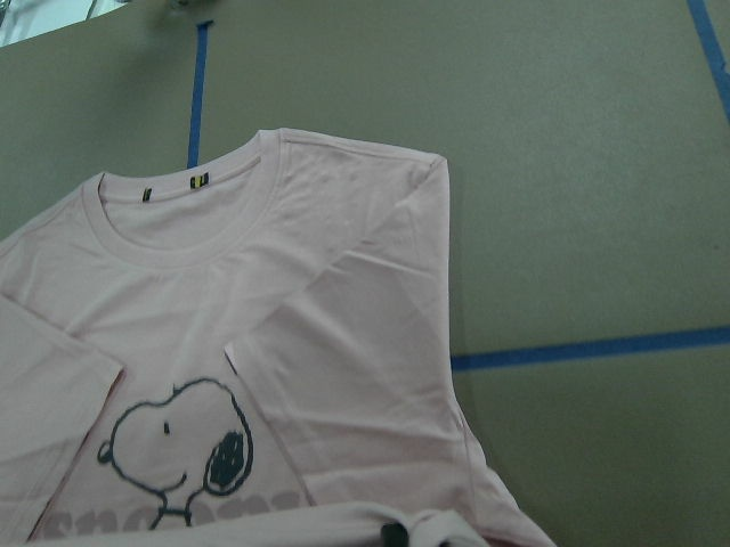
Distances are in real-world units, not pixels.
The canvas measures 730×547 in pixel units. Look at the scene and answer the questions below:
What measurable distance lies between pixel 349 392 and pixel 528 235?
156 millimetres

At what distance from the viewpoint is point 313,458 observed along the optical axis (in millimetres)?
332

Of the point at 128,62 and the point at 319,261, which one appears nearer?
the point at 319,261

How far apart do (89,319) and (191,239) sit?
102 mm

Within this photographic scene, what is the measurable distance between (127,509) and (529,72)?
1.377ft

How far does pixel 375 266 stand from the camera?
0.366 meters

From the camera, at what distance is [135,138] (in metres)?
0.476

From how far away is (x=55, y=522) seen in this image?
36.6 cm

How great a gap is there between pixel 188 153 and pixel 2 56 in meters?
0.308

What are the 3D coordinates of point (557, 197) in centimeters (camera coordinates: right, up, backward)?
(12.7, 4.9, -35.1)

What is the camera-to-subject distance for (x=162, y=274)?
416 millimetres

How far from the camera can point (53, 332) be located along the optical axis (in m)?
0.424

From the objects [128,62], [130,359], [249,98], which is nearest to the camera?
[130,359]

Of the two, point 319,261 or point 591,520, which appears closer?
point 591,520

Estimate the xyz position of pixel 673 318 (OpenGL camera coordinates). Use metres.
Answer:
(0.179, -0.027, -0.307)

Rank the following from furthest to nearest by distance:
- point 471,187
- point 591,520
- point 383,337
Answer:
point 471,187 > point 383,337 > point 591,520

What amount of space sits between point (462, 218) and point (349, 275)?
0.088 m

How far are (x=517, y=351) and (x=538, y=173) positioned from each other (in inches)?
4.90

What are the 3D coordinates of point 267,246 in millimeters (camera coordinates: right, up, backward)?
(-75, 19, -398)

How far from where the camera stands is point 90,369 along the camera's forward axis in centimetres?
40.1

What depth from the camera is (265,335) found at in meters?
0.373

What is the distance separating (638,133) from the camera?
35.1cm

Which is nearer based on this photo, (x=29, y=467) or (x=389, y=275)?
(x=389, y=275)
